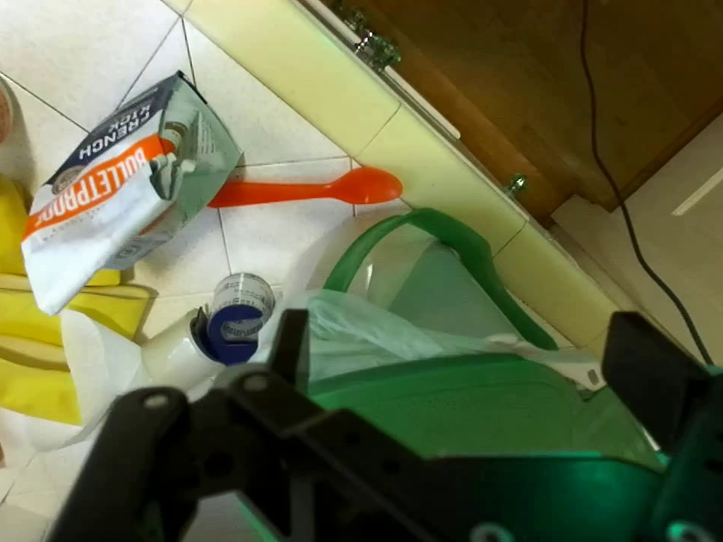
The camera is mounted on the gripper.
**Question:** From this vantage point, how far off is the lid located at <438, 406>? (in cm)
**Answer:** 23.5

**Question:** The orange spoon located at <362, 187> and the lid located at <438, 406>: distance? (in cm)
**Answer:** 23.0

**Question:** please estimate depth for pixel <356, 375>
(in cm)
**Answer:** 24.8

